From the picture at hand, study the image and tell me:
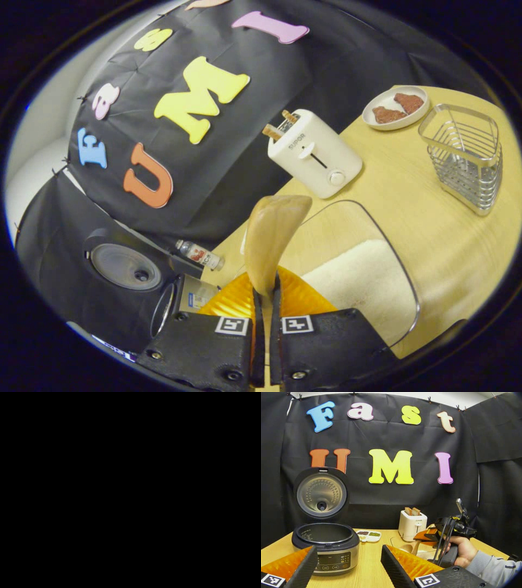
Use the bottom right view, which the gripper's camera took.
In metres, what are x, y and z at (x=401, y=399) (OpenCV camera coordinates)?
(0.166, -0.935, 1.006)

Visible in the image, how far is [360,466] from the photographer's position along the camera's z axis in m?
0.948

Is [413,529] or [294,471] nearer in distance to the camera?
[413,529]

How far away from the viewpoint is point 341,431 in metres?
0.923

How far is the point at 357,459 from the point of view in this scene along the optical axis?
946mm

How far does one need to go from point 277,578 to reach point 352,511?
0.891 metres

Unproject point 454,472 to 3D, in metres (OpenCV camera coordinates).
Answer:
(0.527, -0.151, 1.021)

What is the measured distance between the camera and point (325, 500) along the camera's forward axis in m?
0.478

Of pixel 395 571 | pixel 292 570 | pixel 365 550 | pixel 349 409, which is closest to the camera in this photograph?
pixel 292 570

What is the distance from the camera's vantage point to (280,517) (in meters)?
0.751

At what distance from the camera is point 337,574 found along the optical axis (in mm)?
324

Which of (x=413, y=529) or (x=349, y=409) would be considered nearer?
(x=413, y=529)

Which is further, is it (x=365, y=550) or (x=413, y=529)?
(x=413, y=529)

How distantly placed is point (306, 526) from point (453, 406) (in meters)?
1.638

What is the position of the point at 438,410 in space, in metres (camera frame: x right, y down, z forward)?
(0.500, -0.810, 1.019)

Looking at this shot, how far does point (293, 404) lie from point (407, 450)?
3.836 feet

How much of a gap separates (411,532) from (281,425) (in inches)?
50.44

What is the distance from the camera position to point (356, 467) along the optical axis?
3.088 feet

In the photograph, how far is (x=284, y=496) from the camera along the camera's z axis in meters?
0.799

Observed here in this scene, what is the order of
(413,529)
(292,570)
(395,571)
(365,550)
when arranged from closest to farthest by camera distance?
1. (292,570)
2. (395,571)
3. (365,550)
4. (413,529)

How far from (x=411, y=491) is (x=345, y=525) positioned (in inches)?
23.86

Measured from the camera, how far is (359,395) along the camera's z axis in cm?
96.4

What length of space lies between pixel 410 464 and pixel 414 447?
0.532 feet
